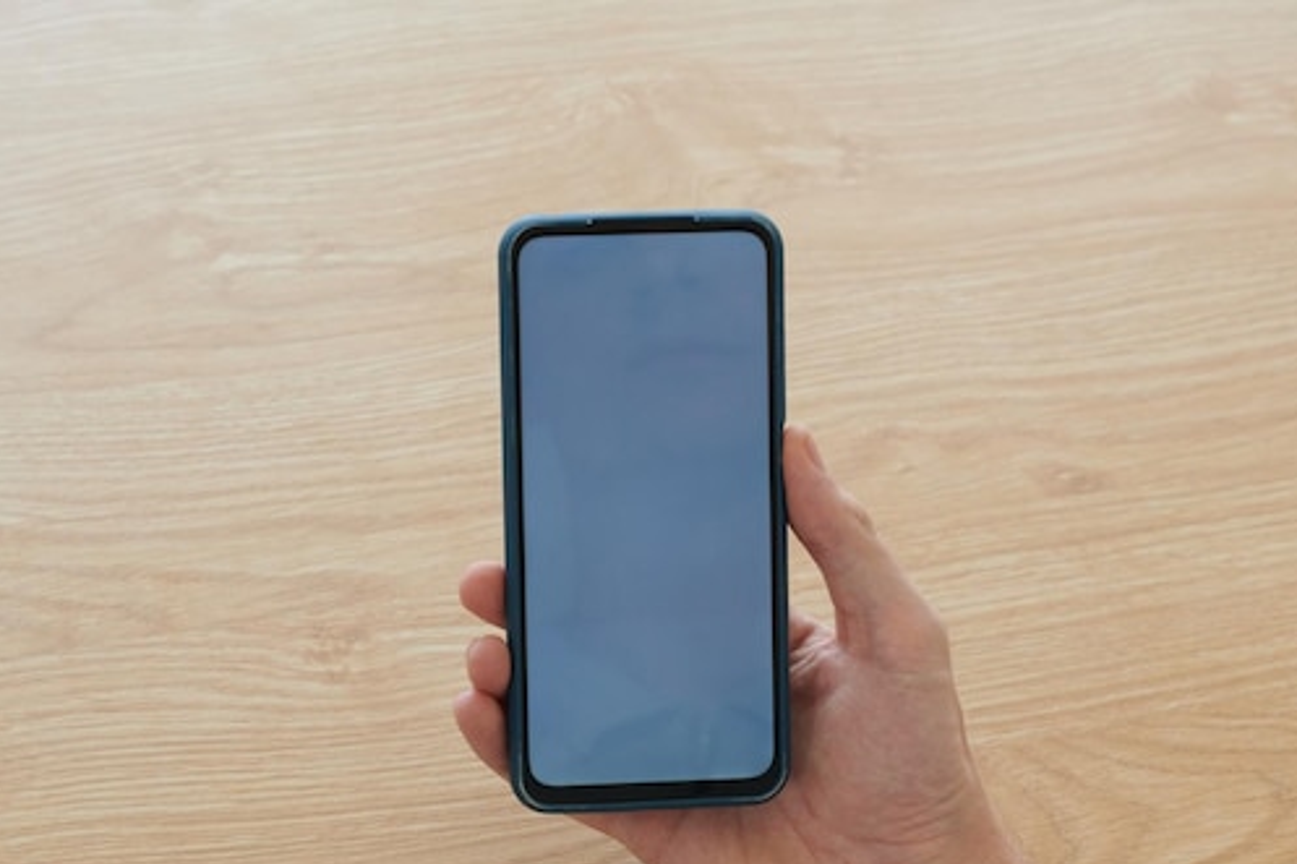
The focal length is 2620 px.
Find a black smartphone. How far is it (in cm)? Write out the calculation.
Position in the image: (645, 510)
Edge pixels: (645, 212), (645, 802)
Span in pixels = 802 - 212 = 590 px
Actual span ≈ 16.3 cm
Distance = focal length · actual span / span in pixels = 2620 · 16.3 / 590 = 72.4 cm
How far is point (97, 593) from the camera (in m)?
0.79
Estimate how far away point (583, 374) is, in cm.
72.0
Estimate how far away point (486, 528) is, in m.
0.80
